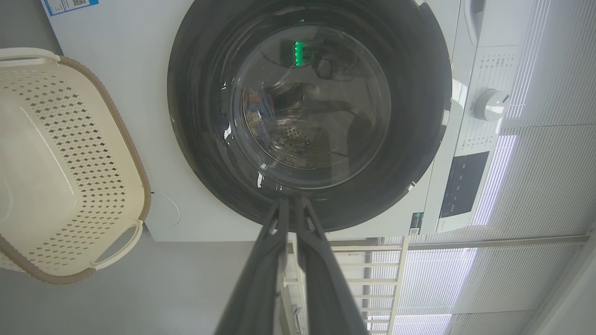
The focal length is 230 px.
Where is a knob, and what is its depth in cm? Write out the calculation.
Pixel: (491, 103)
Edges: (487, 121), (495, 89)
Size in pixels = √((495 - 487)² + (121 - 89)²) = 33 px
Real size ≈ 5.4 cm
Distance = focal length · real size / size in pixels = 230 · 5.4 / 33 = 37.6 cm
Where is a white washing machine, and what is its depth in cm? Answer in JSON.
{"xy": [282, 98], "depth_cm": 41.5}
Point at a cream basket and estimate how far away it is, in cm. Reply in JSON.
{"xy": [75, 194], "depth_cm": 41.0}
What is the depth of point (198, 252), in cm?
84.5
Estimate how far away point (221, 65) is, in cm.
36.9
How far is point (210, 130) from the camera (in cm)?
40.6
